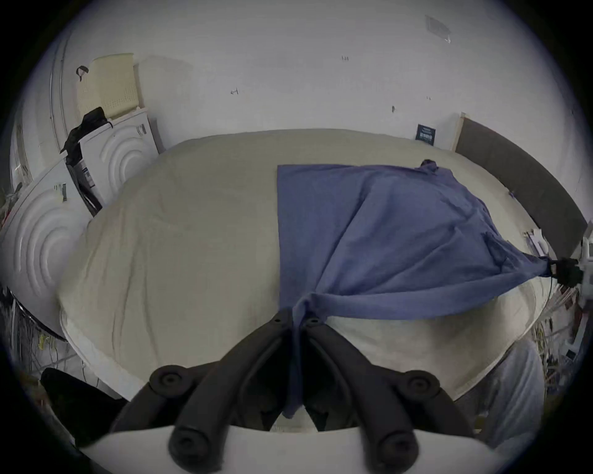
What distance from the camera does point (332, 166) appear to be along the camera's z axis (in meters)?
0.417

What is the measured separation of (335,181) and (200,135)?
1.081m

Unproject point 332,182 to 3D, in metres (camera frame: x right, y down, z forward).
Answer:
(0.076, -0.118, 0.356)

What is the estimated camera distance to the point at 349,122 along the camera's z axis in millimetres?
897

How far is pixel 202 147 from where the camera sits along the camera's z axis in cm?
72.1

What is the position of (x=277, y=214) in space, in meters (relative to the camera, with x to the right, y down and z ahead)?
(-0.035, -0.042, 0.311)

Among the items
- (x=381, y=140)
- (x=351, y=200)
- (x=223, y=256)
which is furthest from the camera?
(x=381, y=140)

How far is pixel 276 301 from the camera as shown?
0.200m

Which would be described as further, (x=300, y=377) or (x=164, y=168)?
(x=164, y=168)

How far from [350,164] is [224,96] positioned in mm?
911

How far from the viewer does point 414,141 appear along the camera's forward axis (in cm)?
84.5

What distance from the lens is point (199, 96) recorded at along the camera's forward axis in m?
0.736

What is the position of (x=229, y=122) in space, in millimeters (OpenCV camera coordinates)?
(-422, -721, 888)

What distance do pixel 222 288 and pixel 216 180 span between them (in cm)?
32.9

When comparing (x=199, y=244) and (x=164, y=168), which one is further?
(x=164, y=168)

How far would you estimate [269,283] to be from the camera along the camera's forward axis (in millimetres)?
217

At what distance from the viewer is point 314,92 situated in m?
0.775

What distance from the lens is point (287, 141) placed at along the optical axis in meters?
0.668

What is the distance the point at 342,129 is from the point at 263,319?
107.8 cm

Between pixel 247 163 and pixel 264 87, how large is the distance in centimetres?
68.2

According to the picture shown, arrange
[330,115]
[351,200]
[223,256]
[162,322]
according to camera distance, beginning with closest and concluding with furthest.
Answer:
[162,322], [223,256], [351,200], [330,115]

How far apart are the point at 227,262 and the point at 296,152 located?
460 mm
